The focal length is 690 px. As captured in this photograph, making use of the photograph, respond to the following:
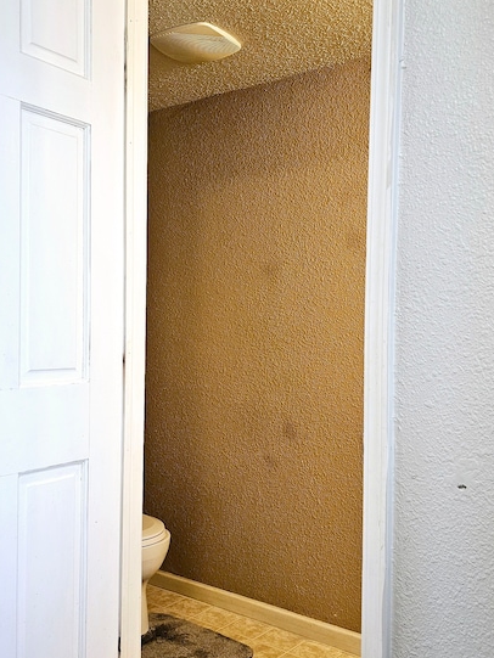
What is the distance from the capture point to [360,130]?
106 inches

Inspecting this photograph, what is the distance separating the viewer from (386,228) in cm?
128

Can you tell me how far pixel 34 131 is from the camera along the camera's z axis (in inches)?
59.6

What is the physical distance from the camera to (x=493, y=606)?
1157mm

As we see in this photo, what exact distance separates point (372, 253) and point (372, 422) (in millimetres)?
316

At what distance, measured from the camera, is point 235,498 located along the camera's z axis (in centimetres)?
301

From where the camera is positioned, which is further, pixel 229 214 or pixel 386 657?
pixel 229 214

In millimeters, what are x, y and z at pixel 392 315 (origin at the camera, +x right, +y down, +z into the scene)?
(266, -24, 1276)

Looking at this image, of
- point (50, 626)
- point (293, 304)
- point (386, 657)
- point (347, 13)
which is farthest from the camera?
point (293, 304)

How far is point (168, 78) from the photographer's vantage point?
293 centimetres

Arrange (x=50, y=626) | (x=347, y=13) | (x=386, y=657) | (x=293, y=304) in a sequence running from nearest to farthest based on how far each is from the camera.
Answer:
(x=386, y=657)
(x=50, y=626)
(x=347, y=13)
(x=293, y=304)

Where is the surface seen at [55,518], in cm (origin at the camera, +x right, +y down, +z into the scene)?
(-44, 44, 157)

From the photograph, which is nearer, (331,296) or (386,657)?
(386,657)

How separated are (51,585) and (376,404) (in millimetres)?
865

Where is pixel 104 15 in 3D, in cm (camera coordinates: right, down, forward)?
(-35, -77, 168)

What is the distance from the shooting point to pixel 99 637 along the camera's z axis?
5.50 ft

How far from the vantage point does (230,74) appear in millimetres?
2880

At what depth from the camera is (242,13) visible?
2363 millimetres

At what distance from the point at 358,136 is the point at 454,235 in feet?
5.26

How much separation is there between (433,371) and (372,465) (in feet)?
0.69

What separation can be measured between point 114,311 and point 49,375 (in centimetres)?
25

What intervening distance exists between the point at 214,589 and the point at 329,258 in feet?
5.07

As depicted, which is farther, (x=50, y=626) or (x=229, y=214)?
(x=229, y=214)
